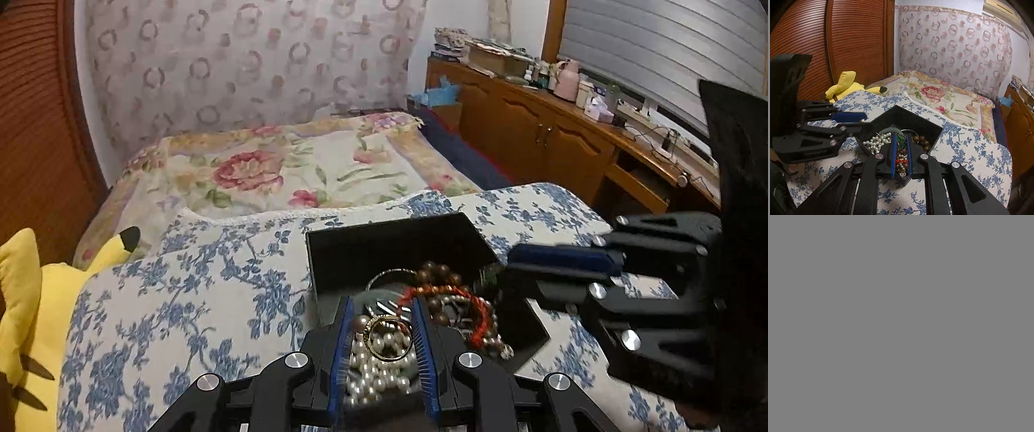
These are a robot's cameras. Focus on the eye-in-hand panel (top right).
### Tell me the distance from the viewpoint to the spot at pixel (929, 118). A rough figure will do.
30 centimeters

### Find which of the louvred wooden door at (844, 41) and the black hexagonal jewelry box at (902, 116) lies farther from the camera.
the louvred wooden door

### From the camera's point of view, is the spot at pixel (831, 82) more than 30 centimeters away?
yes

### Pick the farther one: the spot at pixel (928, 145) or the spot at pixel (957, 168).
the spot at pixel (928, 145)

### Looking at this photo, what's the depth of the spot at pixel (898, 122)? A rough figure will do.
26 centimeters

